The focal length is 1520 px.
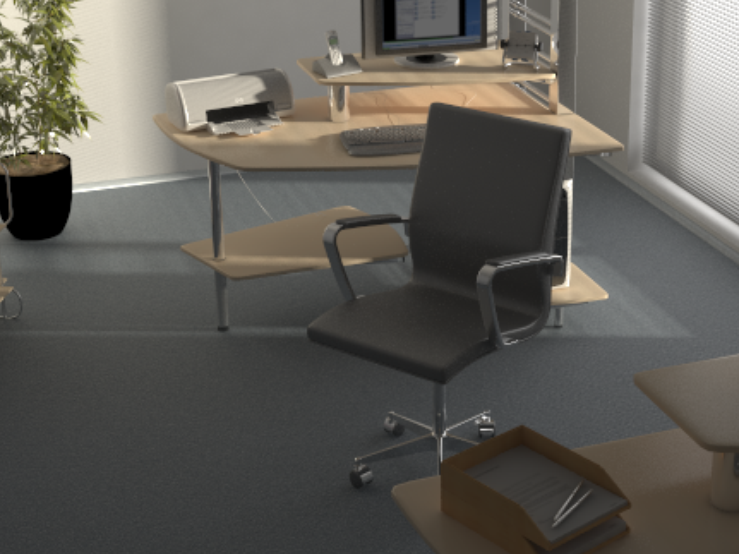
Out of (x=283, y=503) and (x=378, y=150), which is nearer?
(x=283, y=503)

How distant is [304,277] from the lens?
19.9ft

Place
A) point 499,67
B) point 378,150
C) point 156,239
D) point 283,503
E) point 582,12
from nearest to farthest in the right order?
1. point 283,503
2. point 378,150
3. point 499,67
4. point 156,239
5. point 582,12

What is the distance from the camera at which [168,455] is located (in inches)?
189

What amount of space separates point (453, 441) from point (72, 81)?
10.1 feet

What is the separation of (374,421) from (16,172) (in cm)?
226

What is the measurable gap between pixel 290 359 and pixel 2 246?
5.53 feet

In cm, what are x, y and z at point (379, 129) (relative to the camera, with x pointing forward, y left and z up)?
(533, -4, 52)

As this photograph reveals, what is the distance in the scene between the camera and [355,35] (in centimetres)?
719

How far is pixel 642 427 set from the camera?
4878mm

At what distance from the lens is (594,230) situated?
6.46 meters

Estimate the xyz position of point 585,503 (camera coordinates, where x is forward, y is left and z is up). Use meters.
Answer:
(2.97, -0.42, -0.44)

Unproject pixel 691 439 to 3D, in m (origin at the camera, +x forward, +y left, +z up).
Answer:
(3.33, -0.71, -0.36)

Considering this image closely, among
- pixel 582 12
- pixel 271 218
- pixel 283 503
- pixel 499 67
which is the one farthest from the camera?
pixel 582 12

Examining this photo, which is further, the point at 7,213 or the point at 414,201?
the point at 7,213

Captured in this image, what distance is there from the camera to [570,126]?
17.8 feet

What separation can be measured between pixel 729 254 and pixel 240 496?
253 centimetres

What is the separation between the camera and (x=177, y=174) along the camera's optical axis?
7.17 m

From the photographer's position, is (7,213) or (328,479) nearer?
(328,479)

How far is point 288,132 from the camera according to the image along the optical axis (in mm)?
5409

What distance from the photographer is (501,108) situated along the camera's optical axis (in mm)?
5632

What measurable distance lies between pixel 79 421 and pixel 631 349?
1.92 m

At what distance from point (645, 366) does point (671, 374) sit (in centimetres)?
203
